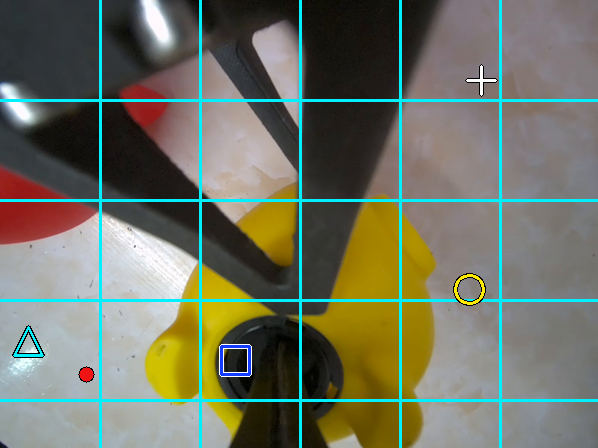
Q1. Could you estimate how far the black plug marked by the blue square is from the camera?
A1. 3.6 inches

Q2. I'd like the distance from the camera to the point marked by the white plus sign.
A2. 7.0 inches

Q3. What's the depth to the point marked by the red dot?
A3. 7.1 inches

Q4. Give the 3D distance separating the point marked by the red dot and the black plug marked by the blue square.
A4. 7.0 inches

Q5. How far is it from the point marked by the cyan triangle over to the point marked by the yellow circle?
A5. 13.0 inches

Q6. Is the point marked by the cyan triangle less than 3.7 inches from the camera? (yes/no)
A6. No

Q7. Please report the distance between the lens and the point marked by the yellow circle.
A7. 7.7 inches

